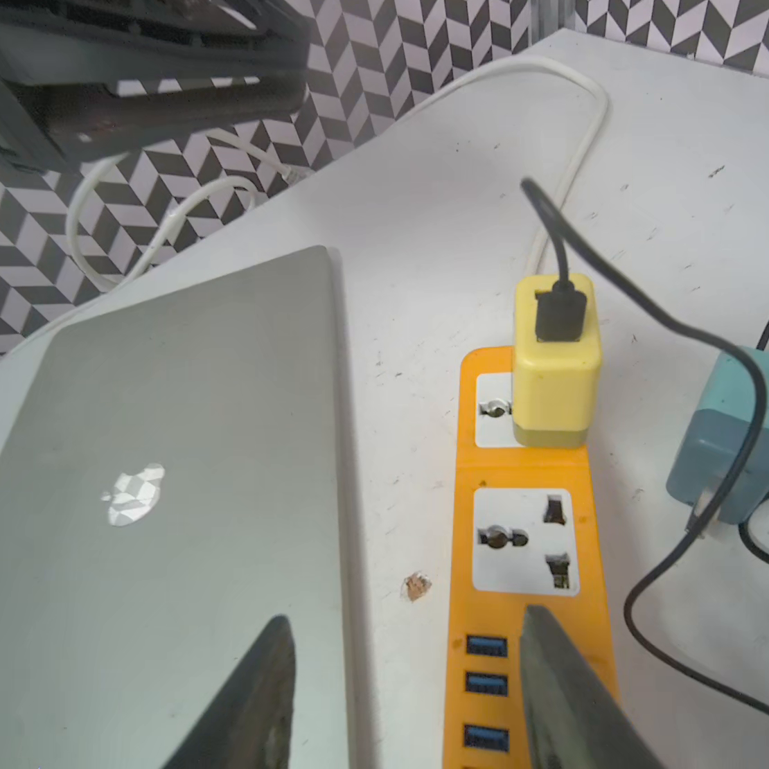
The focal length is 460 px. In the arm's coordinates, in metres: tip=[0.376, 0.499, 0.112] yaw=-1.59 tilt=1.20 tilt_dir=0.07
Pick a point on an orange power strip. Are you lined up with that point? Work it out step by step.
Orange power strip: at (521, 490)
Where the gripper would land if lowered vertically: (441, 707)
Error right in the picture ≈ 0.036 m
Error up in the picture ≈ 0.055 m
Picture right, in the arm's axes = (cos(yaw), sin(yaw)) = (cos(-1.59), sin(-1.59)) = (-0.019, -1.000)
Picture up, in the arm's axes = (-sin(yaw), cos(yaw)) = (1.000, -0.019)
Move = error right * picture right + error up * picture up = 0.036 * (-0.019, -1.000) + 0.055 * (1.000, -0.019) = (0.054, -0.037) m
New position = tip + move = (0.376, 0.499) + (0.054, -0.037) = (0.430, 0.462) m
Length of the move = sqrt(0.054^2 + (-0.037)^2) = 0.065 m
Lined up (within 0.02 m)? 0.065 >= 0.02, so no
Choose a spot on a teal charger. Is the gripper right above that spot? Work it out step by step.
Teal charger: at (715, 432)
Where the gripper would land if lowered vertically: (441, 707)
Error right in the picture ≈ 0.100 m
Error up in the picture ≈ 0.064 m
Picture right, in the arm's axes = (cos(yaw), sin(yaw)) = (cos(-1.59), sin(-1.59)) = (-0.019, -1.000)
Picture up, in the arm's axes = (-sin(yaw), cos(yaw)) = (1.000, -0.019)
Move = error right * picture right + error up * picture up = 0.100 * (-0.019, -1.000) + 0.064 * (1.000, -0.019) = (0.062, -0.101) m
New position = tip + move = (0.376, 0.499) + (0.062, -0.101) = (0.438, 0.398) m
Length of the move = sqrt(0.062^2 + (-0.101)^2) = 0.119 m
Lined up (within 0.02 m)? 0.119 >= 0.02, so no
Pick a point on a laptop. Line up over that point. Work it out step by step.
Laptop: at (152, 533)
Where the gripper would land if lowered vertically: (441, 707)
Error right in the picture ≈ -0.132 m
Error up in the picture ≈ 0.066 m
Picture right, in the arm's axes = (cos(yaw), sin(yaw)) = (cos(-1.59), sin(-1.59)) = (-0.019, -1.000)
Picture up, in the arm's axes = (-sin(yaw), cos(yaw)) = (1.000, -0.019)
Move = error right * picture right + error up * picture up = -0.132 * (-0.019, -1.000) + 0.066 * (1.000, -0.019) = (0.069, 0.131) m
New position = tip + move = (0.376, 0.499) + (0.069, 0.131) = (0.445, 0.630) m
Length of the move = sqrt(0.069^2 + 0.131^2) = 0.148 m
Lined up before moving (within 0.02 m)? 0.148 >= 0.02, so no
